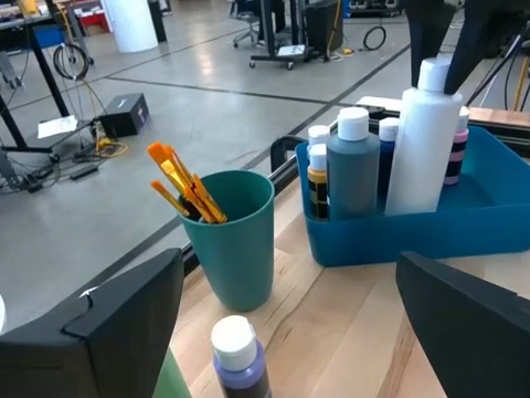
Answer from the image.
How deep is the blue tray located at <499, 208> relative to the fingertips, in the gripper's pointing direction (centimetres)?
Roughly 21.9 centimetres

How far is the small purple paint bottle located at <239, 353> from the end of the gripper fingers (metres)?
Roughly 0.126 metres

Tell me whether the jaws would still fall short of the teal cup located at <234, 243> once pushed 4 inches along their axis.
Yes

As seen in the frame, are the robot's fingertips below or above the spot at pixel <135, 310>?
Above

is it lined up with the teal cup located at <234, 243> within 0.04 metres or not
No

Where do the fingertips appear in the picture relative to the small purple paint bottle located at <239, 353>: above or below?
Above

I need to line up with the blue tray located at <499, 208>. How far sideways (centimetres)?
21.8 centimetres right

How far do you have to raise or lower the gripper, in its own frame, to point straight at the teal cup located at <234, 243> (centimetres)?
7.5 centimetres down

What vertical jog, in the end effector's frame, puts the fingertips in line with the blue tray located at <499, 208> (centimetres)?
6.5 centimetres down

